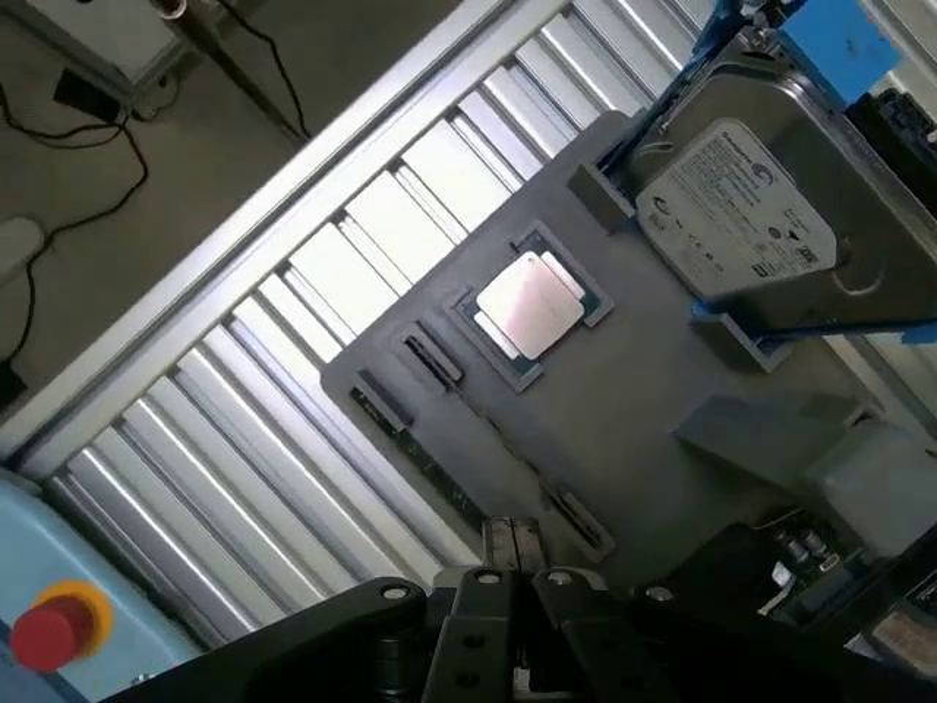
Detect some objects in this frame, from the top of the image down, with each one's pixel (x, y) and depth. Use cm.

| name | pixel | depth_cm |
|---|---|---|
| black power adapter | [72, 90] | 112.3 |
| silver hard drive | [764, 198] | 18.6 |
| silver cpu processor | [532, 303] | 27.8 |
| gray plastic tray | [599, 413] | 29.3 |
| red emergency stop button | [49, 636] | 24.8 |

